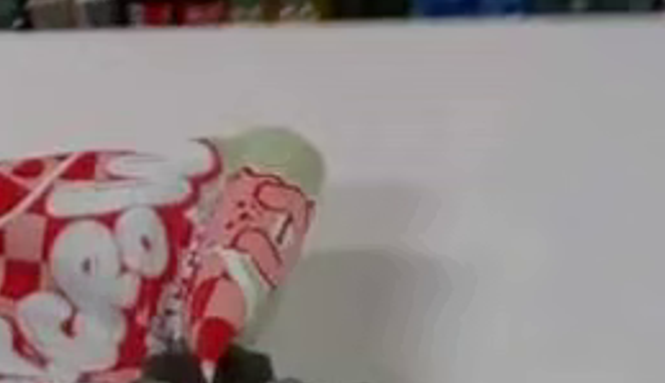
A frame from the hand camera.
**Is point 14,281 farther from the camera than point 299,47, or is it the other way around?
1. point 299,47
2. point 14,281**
1

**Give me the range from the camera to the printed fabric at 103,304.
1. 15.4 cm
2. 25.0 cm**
2

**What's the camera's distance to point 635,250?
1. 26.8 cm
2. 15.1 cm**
1

